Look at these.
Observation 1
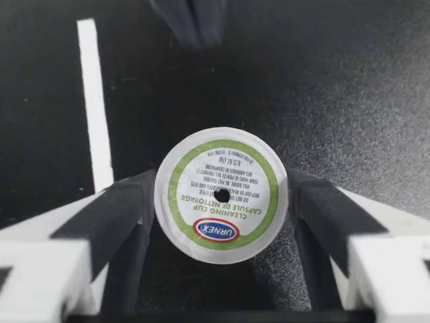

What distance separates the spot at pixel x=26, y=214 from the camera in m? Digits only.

0.191

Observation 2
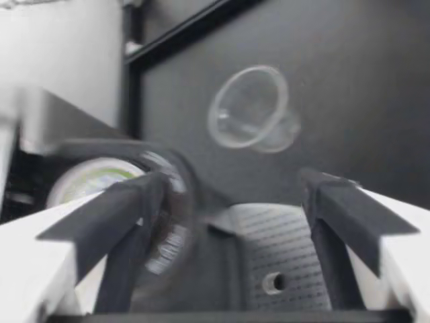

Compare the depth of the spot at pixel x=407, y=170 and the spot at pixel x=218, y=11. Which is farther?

spot at pixel x=218, y=11

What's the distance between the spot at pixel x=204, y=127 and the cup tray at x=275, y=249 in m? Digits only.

0.215

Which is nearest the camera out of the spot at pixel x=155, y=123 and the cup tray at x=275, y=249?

cup tray at x=275, y=249

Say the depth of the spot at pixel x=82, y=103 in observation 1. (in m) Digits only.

0.198

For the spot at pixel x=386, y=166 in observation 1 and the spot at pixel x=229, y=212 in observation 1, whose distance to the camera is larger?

spot at pixel x=386, y=166 in observation 1

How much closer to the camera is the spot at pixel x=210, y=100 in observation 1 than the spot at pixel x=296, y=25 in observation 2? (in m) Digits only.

0.328

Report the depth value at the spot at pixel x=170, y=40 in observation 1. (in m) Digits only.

0.202

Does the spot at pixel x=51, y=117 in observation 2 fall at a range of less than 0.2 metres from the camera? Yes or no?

no

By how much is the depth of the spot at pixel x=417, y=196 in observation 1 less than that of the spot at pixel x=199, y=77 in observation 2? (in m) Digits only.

0.413

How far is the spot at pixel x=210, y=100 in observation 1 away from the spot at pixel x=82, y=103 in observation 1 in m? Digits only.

0.059

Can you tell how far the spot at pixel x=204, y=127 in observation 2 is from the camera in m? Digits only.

0.567

